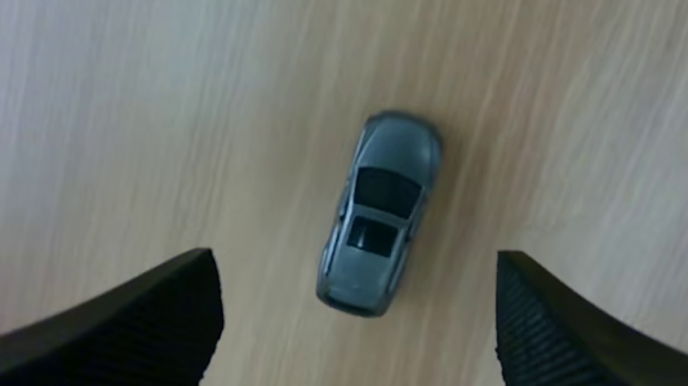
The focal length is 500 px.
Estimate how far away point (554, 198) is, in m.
0.17
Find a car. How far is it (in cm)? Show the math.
Position in the image: (381, 212)
Opposite edges: (347, 311), (411, 115)
Apparent size = √((411 − 347)² + (311 − 115)²) = 206 px
Real size ≈ 6.7 cm
Depth = focal length × real size / apparent size = 500 × 6.7 / 206 = 16.3 cm
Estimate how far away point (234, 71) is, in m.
0.17
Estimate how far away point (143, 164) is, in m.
0.18
